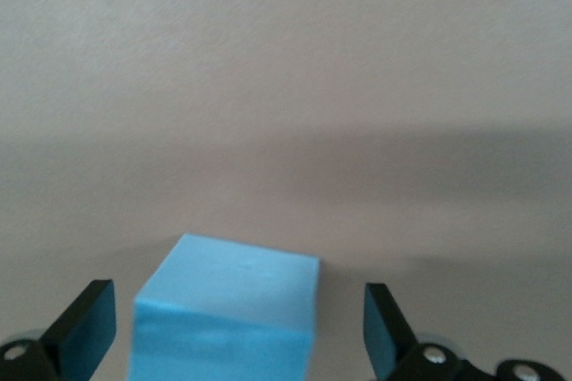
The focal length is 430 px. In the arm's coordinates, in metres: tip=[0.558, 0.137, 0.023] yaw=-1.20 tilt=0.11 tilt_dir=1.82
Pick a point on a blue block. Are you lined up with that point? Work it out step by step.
Blue block: pixel (225, 323)
Spot straight below the gripper: (243, 292)
Gap right in the image ≈ -0.002 m
Gap up in the image ≈ 0.003 m
Image right, in the arm's axes = (cos(yaw), sin(yaw)) = (cos(-1.20), sin(-1.20)) = (0.362, -0.932)
Image up, in the arm's axes = (-sin(yaw), cos(yaw)) = (0.932, 0.362)
Move = gap right × image right + gap up × image up = -0.002 × (0.362, -0.932) + 0.003 × (0.932, 0.362) = (0.002, 0.003) m
New position = tip + move = (0.558, 0.137) + (0.002, 0.003) = (0.560, 0.140) m
Length of the move = √(0.002² + 0.003²) = 0.004 m
Lined up (within 0.02 m)? 0.004 < 0.02, so yes
